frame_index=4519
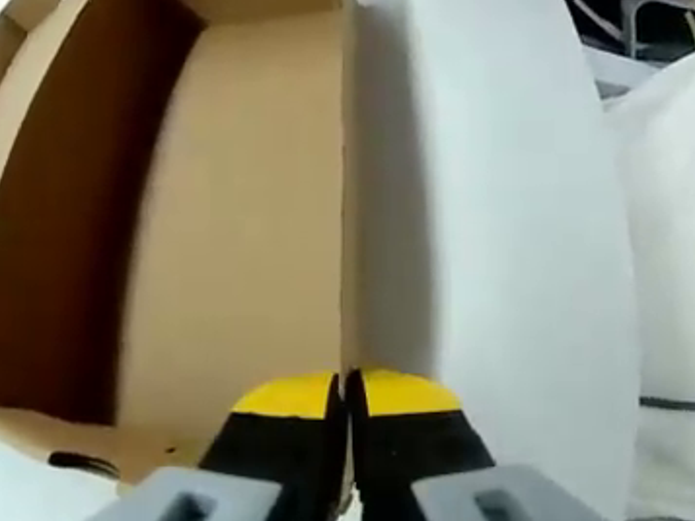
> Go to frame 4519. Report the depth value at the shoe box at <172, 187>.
Estimated at 8.8 inches.
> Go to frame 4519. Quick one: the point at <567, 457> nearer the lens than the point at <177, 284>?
Yep.
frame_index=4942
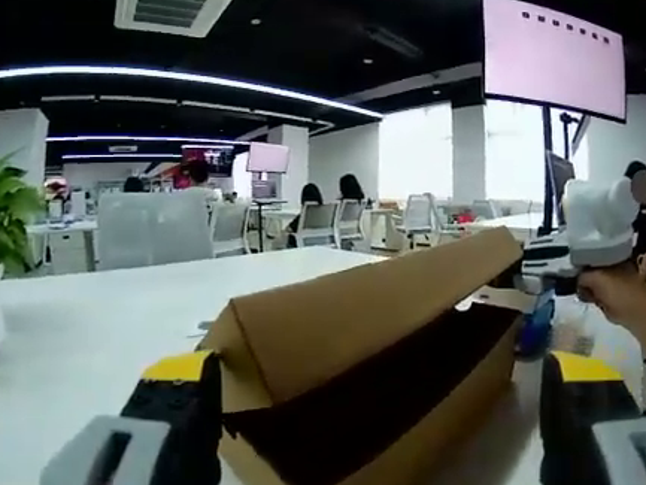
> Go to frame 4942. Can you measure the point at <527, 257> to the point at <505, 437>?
Just about 7.5 inches.
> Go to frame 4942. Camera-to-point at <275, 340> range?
The depth is 3.8 inches.
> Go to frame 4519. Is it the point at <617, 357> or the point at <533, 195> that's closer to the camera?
The point at <617, 357>, by the look of it.
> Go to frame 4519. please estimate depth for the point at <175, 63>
Estimated at 10.1 inches.
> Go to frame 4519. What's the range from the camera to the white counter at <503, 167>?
Depth: 8.0 inches.
